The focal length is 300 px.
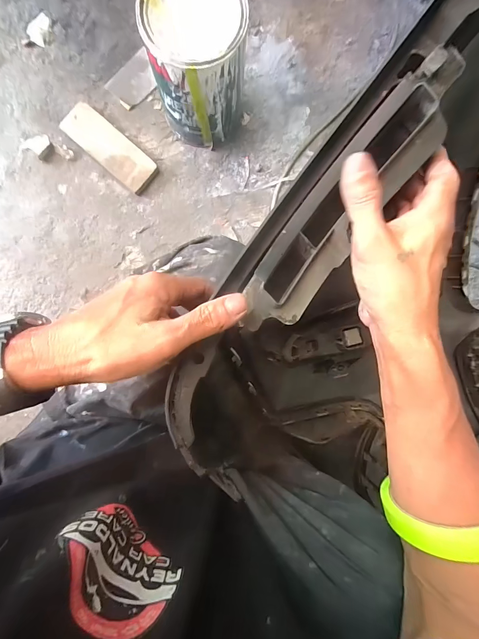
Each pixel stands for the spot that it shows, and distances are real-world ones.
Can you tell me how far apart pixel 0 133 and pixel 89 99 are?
207 millimetres

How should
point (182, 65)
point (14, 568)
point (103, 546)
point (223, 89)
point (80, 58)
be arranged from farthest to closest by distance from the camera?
point (80, 58) > point (223, 89) > point (182, 65) > point (103, 546) > point (14, 568)

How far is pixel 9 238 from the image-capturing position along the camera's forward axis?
2.132 ft

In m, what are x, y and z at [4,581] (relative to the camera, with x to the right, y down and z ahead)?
(-0.112, 0.125, 0.144)

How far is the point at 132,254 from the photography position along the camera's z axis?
0.65 m

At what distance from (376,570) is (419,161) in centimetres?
37.5

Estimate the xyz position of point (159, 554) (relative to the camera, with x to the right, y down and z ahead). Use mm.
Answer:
(-56, 163, 210)

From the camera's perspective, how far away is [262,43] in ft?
2.11

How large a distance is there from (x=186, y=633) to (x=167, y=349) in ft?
0.51

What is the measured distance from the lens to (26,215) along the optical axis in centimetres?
65.2

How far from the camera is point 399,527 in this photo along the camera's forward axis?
0.25 meters

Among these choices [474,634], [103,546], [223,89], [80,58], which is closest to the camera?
[103,546]

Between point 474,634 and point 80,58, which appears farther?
point 80,58

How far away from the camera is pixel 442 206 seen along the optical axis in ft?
0.69

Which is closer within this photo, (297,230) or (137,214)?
(297,230)

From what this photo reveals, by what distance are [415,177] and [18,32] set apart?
0.85 metres

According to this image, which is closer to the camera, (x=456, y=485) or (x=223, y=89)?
(x=456, y=485)

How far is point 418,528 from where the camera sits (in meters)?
0.24

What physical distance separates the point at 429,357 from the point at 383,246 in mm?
81

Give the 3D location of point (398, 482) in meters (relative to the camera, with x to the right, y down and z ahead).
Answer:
(0.134, 0.137, 0.254)

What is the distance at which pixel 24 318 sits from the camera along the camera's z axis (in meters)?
0.20

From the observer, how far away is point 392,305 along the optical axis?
202 millimetres

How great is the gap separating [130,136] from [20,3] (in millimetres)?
344
